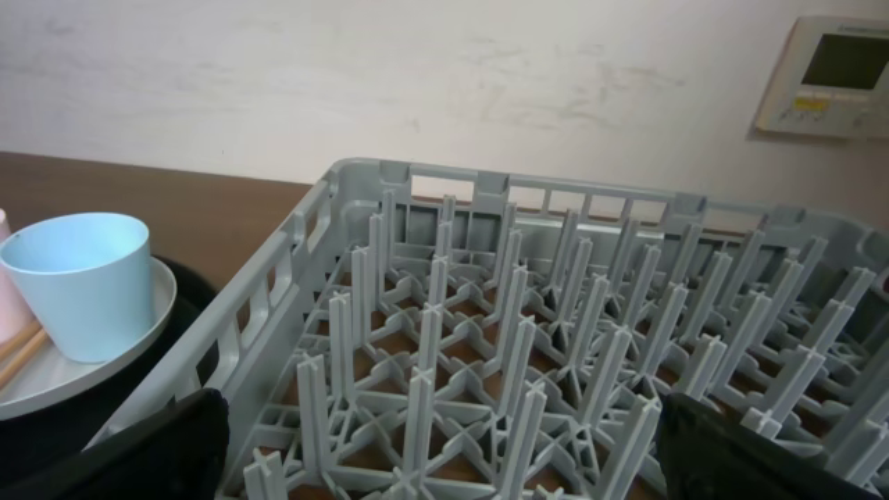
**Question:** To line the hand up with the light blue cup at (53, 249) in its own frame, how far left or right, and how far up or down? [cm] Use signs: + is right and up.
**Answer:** [-26, -5]

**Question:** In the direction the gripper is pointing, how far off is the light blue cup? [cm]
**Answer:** 20

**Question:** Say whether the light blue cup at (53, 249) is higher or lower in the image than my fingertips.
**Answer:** higher

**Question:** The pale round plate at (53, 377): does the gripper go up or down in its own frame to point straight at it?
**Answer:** down

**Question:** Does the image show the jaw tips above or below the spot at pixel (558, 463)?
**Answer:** above

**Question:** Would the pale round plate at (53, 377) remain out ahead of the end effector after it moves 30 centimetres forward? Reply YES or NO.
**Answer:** NO

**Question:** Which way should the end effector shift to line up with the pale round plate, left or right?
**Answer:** left

